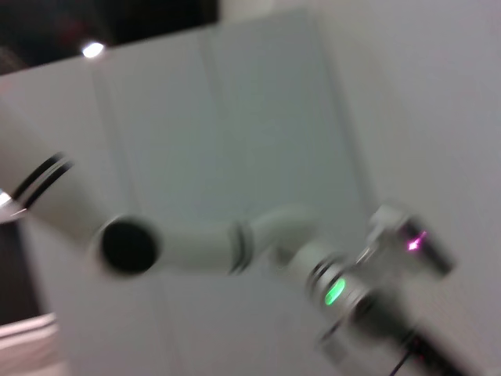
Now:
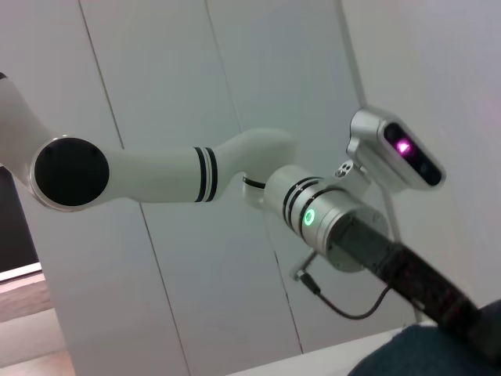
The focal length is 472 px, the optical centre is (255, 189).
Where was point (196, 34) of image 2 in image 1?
[211, 111]
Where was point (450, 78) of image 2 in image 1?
[446, 165]
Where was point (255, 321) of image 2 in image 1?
out of view
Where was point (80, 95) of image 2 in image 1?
[99, 164]
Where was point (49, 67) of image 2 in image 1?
[72, 137]
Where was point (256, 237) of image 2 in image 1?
[260, 305]
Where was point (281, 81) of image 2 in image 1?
[288, 157]
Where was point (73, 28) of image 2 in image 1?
[98, 103]
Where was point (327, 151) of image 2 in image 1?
[330, 223]
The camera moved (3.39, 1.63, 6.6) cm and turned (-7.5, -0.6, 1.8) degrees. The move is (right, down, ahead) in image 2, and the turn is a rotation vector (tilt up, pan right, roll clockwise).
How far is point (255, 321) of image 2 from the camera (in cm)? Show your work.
Same point in image 1: out of view, so can't triangulate
Depth ~ 140.1 cm
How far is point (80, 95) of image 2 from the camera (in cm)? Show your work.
Same point in image 1: (99, 164)
Lens distortion: small
With the camera's turn undone = (99, 164) rotated by (7.5, 0.6, -1.8) degrees = (100, 106)
Shift in x = 100 - 80 = 20 px
Pixels from centre = 100 - 255 = -155 px
Depth = (focal length * move right - pixels from centre * move ahead) / shift = (472 * 3.39 - (-155) * 6.6) / 20 = (1600.08 - (-1023)) / 20 = 2623.08 / 20 = 131.2 cm
